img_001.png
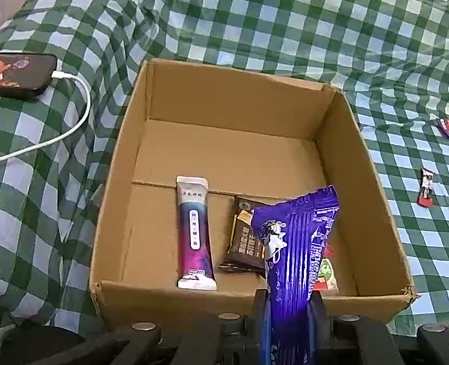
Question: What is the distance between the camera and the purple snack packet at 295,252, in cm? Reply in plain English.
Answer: Estimated at 14.7cm.

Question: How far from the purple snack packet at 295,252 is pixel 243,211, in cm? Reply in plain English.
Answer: Roughly 32.4cm in a straight line.

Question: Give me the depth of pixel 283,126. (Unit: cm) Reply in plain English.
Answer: Close to 59.5cm.

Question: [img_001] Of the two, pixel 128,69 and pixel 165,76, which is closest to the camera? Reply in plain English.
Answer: That would be pixel 165,76.

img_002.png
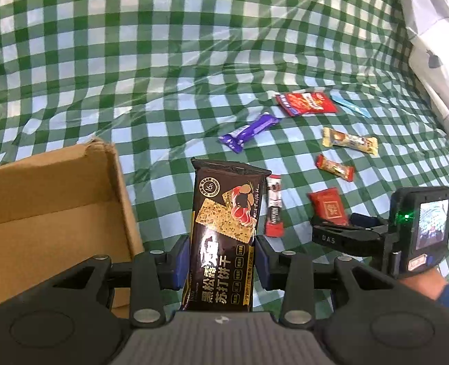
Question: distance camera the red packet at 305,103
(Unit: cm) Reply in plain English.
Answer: Roughly 50.0cm from the viewpoint.

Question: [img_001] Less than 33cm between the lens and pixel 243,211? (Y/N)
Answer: N

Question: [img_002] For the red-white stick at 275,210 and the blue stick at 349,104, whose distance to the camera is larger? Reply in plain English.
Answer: The blue stick is farther.

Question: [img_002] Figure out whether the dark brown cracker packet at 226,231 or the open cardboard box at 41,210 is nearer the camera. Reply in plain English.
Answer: The dark brown cracker packet is in front.

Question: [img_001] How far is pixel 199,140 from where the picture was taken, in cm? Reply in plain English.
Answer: Depth: 57.1cm.

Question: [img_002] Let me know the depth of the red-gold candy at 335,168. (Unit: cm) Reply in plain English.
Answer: Roughly 42.4cm from the viewpoint.

